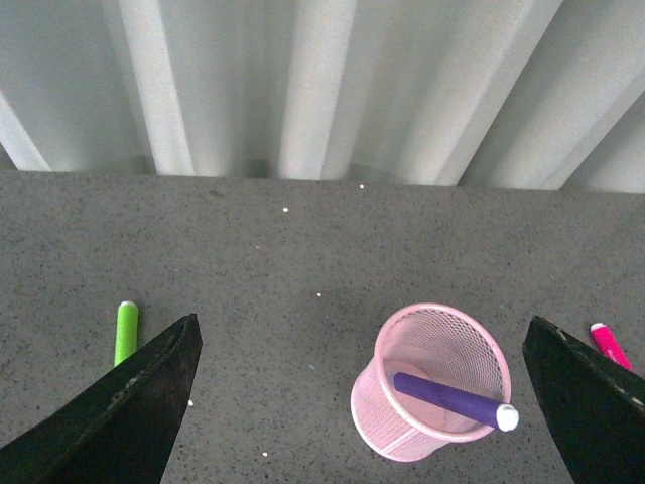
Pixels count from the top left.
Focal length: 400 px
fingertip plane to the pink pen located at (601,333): 23.1 cm
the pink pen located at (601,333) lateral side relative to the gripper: right
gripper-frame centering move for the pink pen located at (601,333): right 27.6 cm and down 20.9 cm
